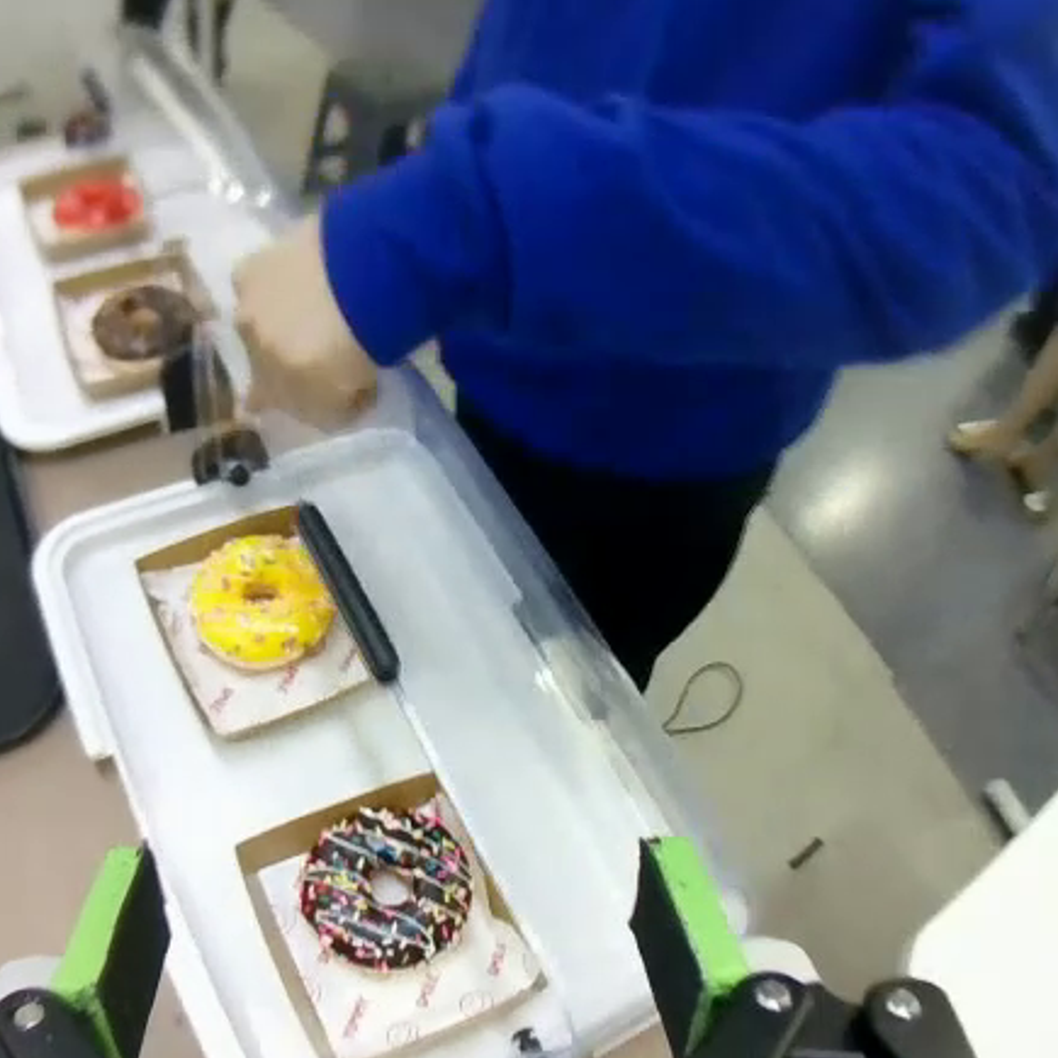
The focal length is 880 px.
**The yellow-iced donut located at (263, 606) — how wide is it in reality?**
8.5 cm.

**Seen from the camera, which is farther off, the yellow-iced donut located at (263, 606) or the sprinkled chocolate donut located at (375, 935)?**
The yellow-iced donut.

**Grasp planning: width of the sprinkled chocolate donut located at (375, 935)?**
9.1 cm.

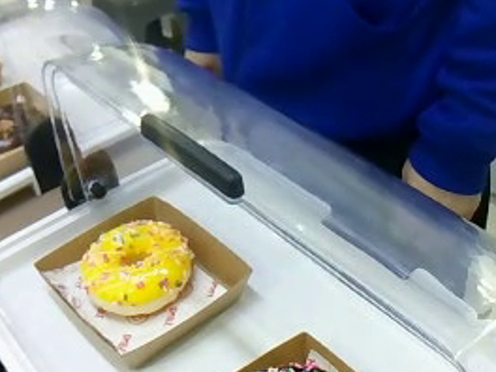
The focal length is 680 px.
**The yellow donut — how wide is it in reality?**
9.4 cm.

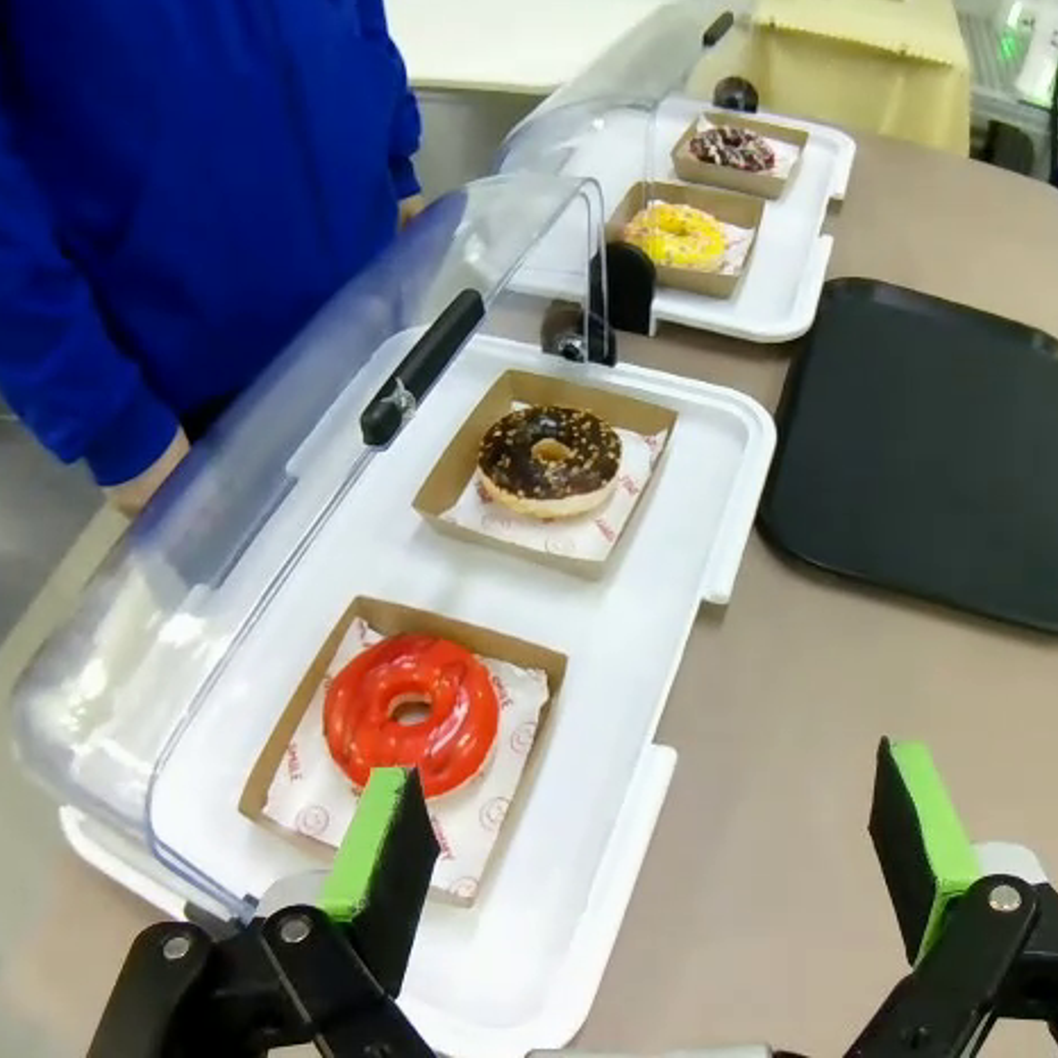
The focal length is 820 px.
**The chocolate donut located at (550, 462) — how wide is it in reality?**
9.0 cm.

